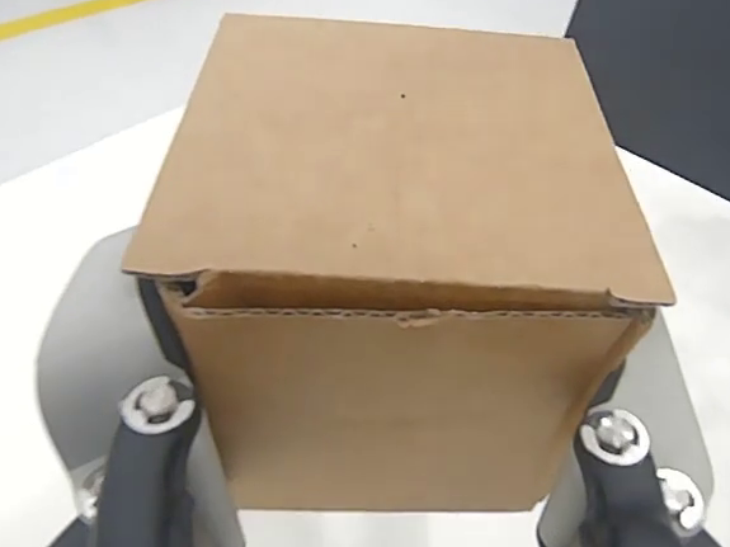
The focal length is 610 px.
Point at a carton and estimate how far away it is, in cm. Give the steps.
Pixel: (399, 316)
Edge pixels: (122, 256), (670, 284)
Apparent span = sqrt((670 - 122)^2 + (284 - 256)^2) = 549 px
Actual span ≈ 8.3 cm
Distance = focal length * actual span / apparent span = 610 * 8.3 / 549 = 9.2 cm
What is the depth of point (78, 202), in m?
0.382
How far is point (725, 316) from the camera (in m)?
0.394
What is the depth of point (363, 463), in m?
0.127
